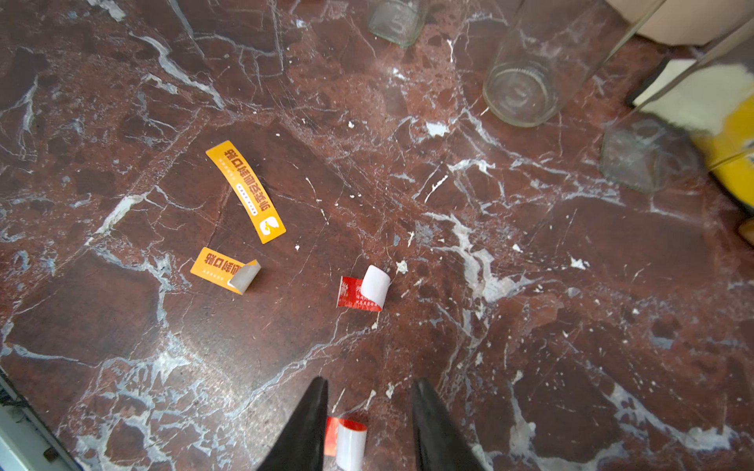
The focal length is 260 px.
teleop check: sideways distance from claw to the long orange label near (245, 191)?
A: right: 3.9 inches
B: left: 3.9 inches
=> B: left: 3.9 inches
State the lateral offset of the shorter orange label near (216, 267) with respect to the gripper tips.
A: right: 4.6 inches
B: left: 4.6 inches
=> B: left: 4.6 inches
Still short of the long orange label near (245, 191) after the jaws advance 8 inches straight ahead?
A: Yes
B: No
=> B: No
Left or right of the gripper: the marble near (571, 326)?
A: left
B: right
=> B: right
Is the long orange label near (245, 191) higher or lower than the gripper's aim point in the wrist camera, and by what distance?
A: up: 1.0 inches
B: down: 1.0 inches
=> A: up: 1.0 inches
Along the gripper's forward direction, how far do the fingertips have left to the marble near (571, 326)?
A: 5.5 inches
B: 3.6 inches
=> B: 3.6 inches
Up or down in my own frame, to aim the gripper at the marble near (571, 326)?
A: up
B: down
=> B: down
